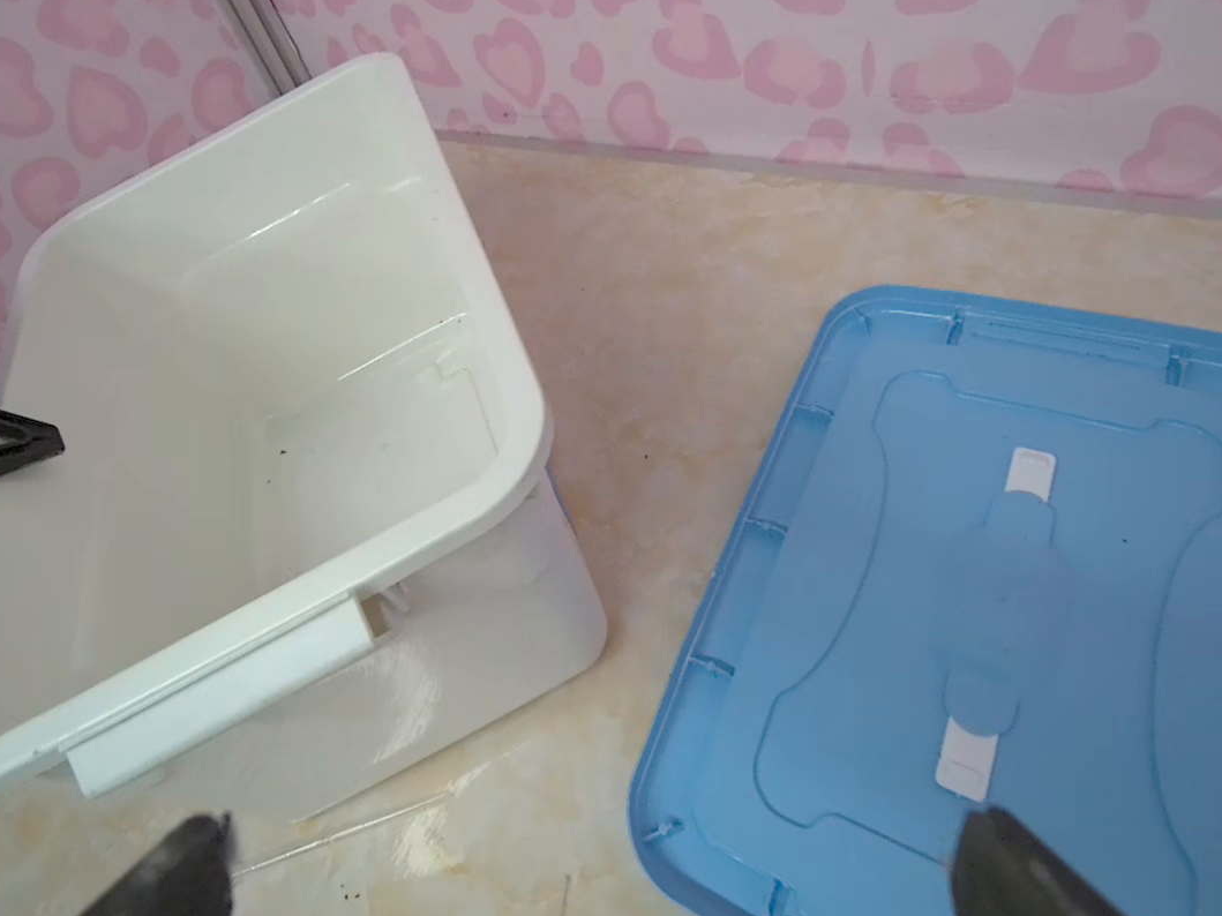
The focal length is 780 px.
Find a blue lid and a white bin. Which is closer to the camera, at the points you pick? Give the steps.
Blue lid: at (1092, 648), depth ≈ 32.9 cm
White bin: at (261, 518), depth ≈ 48.6 cm
Comparison: 32.9 < 48.6
Closer: blue lid
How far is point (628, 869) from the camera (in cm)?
33.1
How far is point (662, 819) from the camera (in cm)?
33.5
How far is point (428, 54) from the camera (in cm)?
72.2
